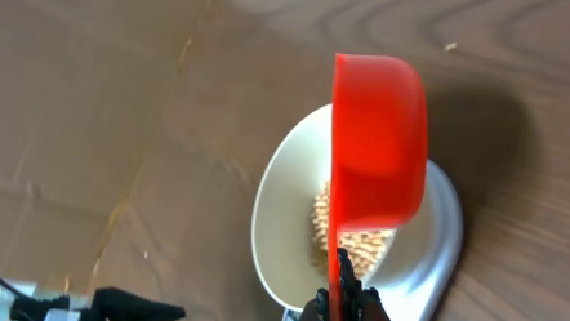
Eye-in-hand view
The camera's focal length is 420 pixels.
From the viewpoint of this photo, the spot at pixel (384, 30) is 48.9 centimetres away.
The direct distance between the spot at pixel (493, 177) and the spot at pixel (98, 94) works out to 88.0 centimetres.
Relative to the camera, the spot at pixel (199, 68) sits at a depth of 92.6 centimetres.
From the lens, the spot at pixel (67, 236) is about 102.0 centimetres away.
